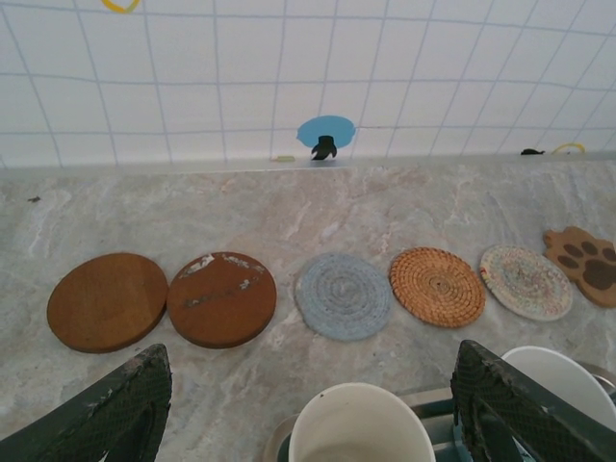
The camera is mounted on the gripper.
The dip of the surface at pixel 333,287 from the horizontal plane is 1°.
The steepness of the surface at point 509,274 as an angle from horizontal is 1°.
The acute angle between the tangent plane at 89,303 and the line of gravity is 89°.
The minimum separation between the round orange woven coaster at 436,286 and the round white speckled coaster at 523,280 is 0.009 m.
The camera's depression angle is 46°.
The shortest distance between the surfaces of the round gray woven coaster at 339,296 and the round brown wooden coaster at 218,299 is 0.021 m.
